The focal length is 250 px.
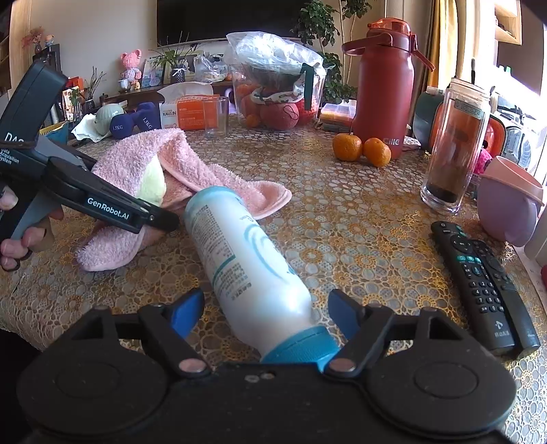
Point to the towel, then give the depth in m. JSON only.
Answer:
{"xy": [205, 174], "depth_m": 0.233}

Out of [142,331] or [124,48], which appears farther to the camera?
[124,48]

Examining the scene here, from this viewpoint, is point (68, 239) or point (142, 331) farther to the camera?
point (68, 239)

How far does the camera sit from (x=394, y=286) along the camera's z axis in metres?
0.189

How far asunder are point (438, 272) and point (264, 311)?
182 mm

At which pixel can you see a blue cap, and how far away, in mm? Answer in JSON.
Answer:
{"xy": [302, 347], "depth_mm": 106}

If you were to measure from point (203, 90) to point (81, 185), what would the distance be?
1.508ft

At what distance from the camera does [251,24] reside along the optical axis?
1338 millimetres

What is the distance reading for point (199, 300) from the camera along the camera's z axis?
0.397 ft

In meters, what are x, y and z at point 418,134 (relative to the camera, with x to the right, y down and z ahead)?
(0.333, -0.220, 0.465)

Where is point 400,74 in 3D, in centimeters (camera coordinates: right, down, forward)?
(21.6, -26.2, 31.6)

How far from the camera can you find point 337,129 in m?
0.525

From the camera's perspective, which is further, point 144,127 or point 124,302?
point 144,127

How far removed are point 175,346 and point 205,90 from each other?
0.563 meters

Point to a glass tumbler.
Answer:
[451,143]

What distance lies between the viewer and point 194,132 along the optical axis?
50.4 centimetres

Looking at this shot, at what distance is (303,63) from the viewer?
408mm

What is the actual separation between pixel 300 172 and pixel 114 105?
0.539 metres

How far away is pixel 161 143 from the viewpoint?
20.6 cm

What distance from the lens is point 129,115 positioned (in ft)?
1.612
